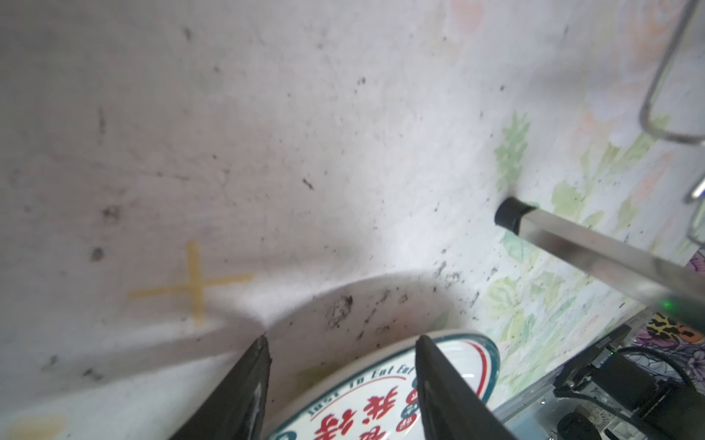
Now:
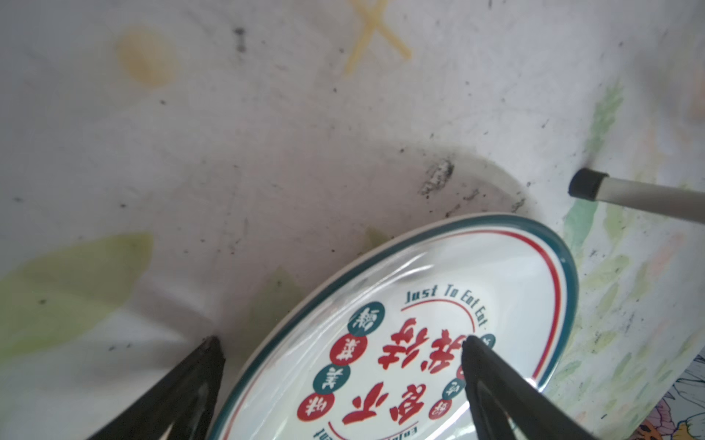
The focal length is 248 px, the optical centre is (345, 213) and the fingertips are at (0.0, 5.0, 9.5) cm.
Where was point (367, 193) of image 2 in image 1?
[278, 360]
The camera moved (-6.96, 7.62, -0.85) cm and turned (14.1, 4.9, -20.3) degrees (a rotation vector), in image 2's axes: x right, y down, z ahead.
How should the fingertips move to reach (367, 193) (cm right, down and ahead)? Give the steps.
Match in image 1: (278, 360)
Lens distortion: small
Corrected for the turn = (278, 360) rotated by (-14.1, -4.9, 20.3) degrees = (168, 418)
Disparity in y = 418 - 193 = 225 px
Pixels from centre = 418 - 213 = 205 px
Depth = (focal length · move down - pixels from centre · move ahead) / disparity = (248 · 7.62 - 205 · (-0.85)) / 225 = (1889.76 - (-174.25)) / 225 = 2064.01 / 225 = 9.2 cm
Right of the camera = (x - centre x) · depth / focal length = (367 - 345) · 9.2 / 248 = 0.8 cm
Down from the camera = (y - centre y) · depth / focal length = (193 - 213) · 9.2 / 248 = -0.7 cm
Offset = (right, down, depth) - fingertips = (0.8, -0.7, 9.2) - (0.0, 5.0, 9.5) = (0.8, -5.7, -0.3) cm
Is that point where the fingertips would close? no
